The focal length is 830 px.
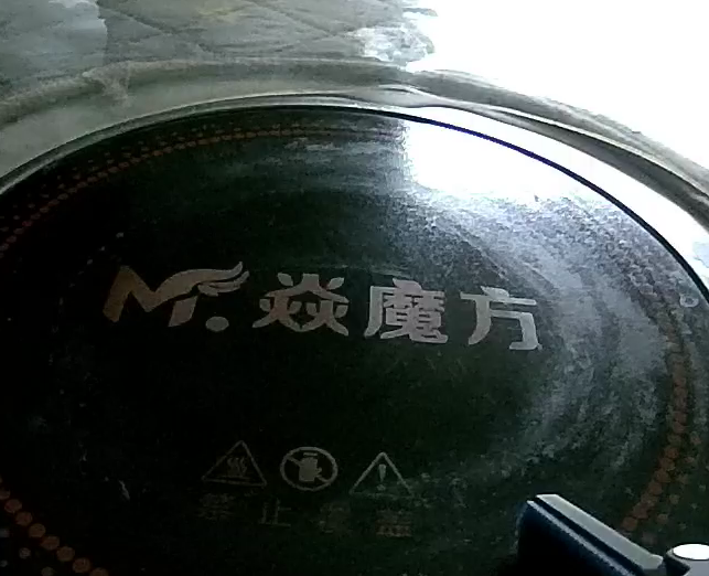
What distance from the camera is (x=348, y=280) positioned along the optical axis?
22.0 cm

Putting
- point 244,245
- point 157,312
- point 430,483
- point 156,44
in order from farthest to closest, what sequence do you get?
1. point 156,44
2. point 244,245
3. point 157,312
4. point 430,483

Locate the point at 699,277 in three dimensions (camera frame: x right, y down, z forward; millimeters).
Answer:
(106, -3, 234)

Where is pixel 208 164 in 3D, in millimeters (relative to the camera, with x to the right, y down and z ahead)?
(-47, -40, 262)

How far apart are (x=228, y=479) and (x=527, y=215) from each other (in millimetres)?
134

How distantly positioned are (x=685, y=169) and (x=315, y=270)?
15.1 cm

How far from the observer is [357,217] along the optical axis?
0.24 m

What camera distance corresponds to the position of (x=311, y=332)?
0.665ft

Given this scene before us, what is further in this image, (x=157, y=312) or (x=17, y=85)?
(x=17, y=85)

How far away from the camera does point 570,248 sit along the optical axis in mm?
241

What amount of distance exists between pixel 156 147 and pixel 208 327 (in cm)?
9.6

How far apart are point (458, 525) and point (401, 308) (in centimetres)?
6.9

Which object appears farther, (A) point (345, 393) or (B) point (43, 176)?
(B) point (43, 176)

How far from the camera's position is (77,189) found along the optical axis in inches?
9.73

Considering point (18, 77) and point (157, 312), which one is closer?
point (157, 312)

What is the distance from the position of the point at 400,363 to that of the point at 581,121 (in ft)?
0.51

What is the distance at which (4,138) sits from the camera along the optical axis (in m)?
0.27

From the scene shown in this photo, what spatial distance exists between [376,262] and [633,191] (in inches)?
4.08

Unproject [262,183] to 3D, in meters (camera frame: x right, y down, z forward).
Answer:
(-0.029, -0.033, 0.256)

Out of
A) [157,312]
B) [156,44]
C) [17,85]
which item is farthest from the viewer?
[156,44]

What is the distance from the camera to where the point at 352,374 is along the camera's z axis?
192 millimetres

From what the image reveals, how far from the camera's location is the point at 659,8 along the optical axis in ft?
1.44

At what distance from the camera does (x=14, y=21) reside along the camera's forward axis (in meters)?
0.35
